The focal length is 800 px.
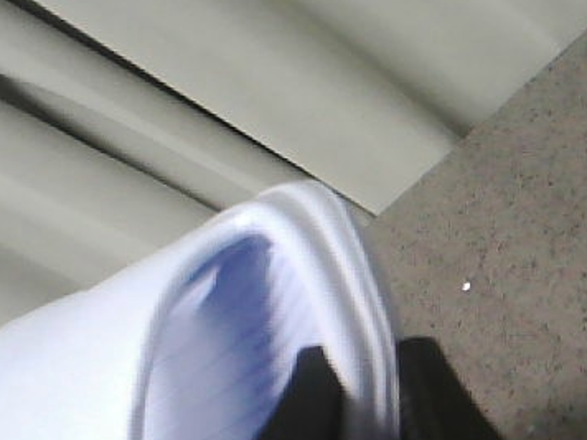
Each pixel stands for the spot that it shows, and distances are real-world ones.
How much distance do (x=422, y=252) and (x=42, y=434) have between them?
418mm

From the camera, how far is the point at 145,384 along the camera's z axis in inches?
6.03

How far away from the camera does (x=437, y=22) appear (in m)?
0.555

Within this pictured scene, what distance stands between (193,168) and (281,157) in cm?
7.0

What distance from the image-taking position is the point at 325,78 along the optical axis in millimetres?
572

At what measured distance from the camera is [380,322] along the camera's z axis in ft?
0.363

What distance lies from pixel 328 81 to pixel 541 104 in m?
0.150

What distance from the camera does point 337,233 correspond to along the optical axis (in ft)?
0.412

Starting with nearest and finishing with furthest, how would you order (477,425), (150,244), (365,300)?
(477,425)
(365,300)
(150,244)

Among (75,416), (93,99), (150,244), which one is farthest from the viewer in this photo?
(150,244)

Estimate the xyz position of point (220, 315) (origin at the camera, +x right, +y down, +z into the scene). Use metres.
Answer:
(-0.015, 0.019, 0.168)

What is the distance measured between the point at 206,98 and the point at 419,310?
21.3cm

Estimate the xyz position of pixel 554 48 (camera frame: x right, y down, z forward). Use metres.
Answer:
(0.181, -0.119, 0.542)

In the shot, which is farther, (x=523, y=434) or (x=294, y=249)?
(x=523, y=434)

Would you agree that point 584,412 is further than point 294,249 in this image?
Yes

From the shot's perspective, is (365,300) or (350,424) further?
(365,300)

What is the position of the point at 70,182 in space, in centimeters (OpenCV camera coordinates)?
(-17.0, -3.0, 64.0)

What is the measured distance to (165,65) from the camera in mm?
566

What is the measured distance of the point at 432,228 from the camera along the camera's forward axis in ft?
1.847

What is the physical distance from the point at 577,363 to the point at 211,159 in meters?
0.329

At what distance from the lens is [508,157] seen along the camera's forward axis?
52.7 centimetres

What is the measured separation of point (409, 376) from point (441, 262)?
1.439ft

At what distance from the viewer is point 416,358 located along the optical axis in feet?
0.347
